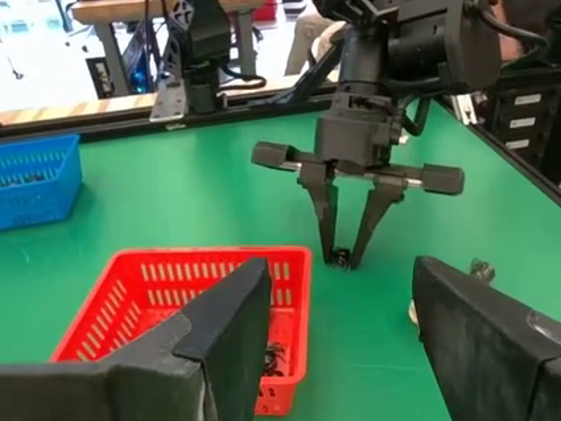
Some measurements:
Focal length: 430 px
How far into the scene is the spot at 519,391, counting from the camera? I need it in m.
0.061 m
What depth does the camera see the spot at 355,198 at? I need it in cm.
47.2 cm
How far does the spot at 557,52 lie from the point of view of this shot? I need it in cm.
66.5 cm
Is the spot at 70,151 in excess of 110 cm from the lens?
no
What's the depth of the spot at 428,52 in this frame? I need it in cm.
31.0 cm
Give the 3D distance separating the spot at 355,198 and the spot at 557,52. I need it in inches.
19.0 in
